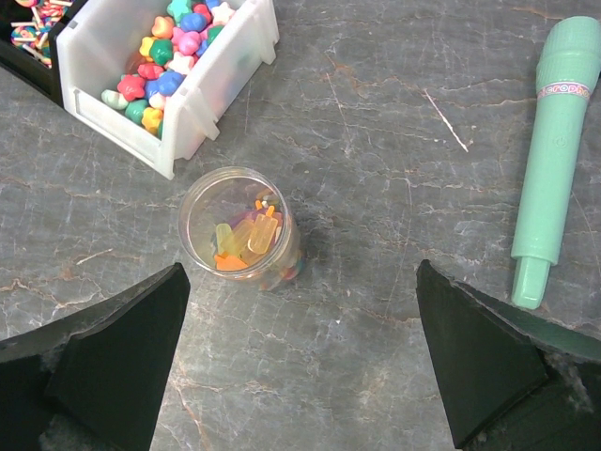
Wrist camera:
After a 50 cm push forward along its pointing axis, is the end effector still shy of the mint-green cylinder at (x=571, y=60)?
no

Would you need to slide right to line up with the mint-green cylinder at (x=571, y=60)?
yes

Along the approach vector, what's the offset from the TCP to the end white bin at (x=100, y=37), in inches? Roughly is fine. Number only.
10

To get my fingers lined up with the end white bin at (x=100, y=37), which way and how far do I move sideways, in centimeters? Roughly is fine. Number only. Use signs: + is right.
-17

